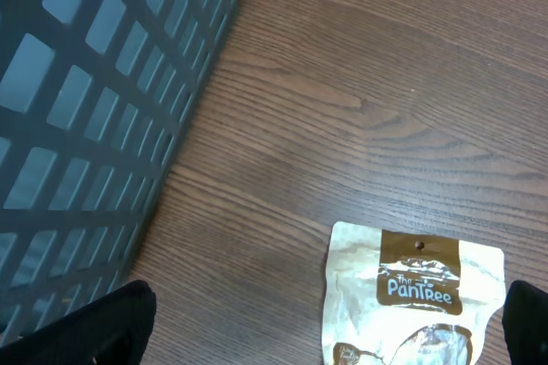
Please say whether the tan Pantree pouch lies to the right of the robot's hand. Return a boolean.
true
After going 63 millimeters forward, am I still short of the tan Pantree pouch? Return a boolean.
true
